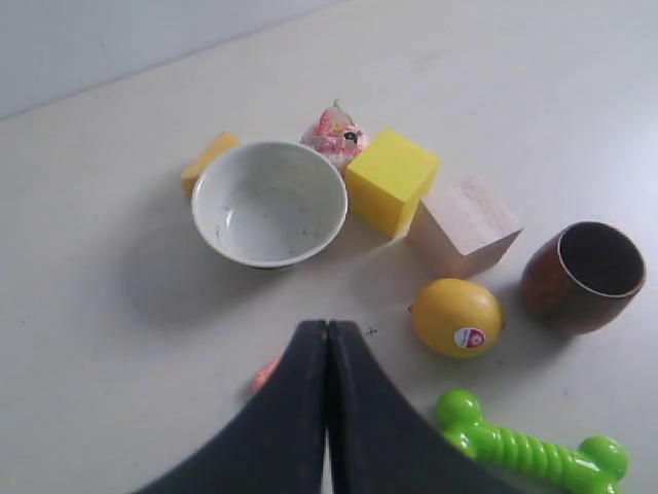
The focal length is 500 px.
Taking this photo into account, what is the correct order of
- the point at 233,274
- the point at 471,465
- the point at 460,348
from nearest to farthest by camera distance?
1. the point at 471,465
2. the point at 460,348
3. the point at 233,274

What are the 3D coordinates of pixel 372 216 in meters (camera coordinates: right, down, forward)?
(0.041, -0.007, 0.458)

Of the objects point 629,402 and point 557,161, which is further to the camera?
point 557,161

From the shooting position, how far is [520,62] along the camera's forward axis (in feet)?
1.975

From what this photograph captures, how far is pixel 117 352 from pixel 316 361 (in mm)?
350

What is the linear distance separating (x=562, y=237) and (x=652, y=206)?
176mm

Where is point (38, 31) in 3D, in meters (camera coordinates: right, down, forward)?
(-0.269, -0.180, 0.477)

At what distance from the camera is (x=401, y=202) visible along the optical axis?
1.370 feet

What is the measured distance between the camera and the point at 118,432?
0.366 meters

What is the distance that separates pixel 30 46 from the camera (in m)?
0.483

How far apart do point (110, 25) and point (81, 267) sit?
0.247 meters

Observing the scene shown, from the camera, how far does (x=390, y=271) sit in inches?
17.49

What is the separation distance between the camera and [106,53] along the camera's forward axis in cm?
53.0

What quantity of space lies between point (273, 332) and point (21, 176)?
0.949ft

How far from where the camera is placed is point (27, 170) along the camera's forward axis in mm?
487

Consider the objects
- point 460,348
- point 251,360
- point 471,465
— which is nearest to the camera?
point 471,465

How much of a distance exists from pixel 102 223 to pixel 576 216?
43.9 cm

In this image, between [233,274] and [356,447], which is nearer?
[356,447]

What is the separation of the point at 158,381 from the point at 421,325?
0.203 m

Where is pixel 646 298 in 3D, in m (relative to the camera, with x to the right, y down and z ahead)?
(0.275, 0.064, 0.440)

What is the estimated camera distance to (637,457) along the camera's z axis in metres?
0.370

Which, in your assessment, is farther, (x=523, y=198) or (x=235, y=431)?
(x=523, y=198)

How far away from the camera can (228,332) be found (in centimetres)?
40.8
